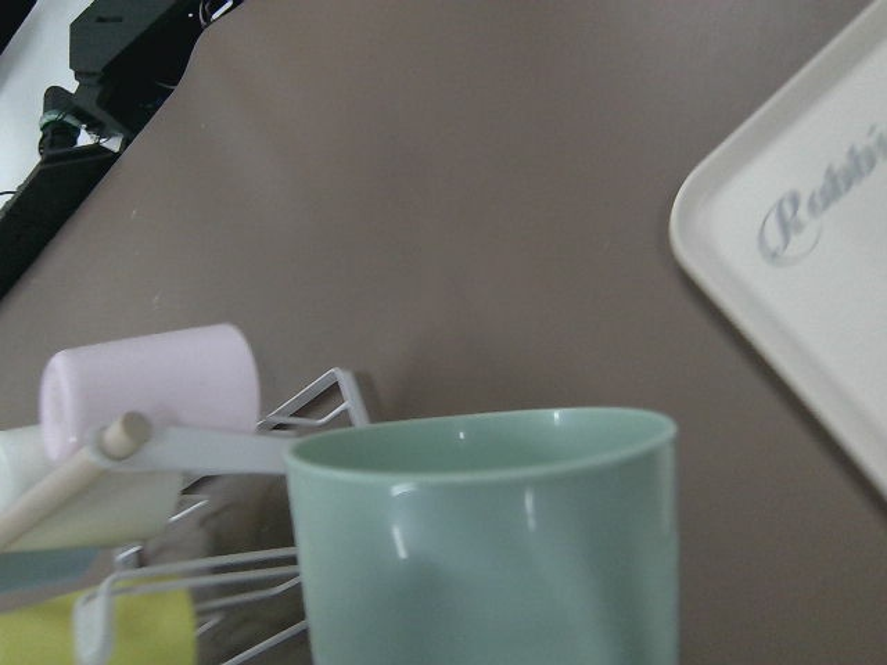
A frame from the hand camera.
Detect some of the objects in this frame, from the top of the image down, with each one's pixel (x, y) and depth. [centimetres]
white tray: [783, 225], 28.9 cm
white wire rack: [130, 444], 24.7 cm

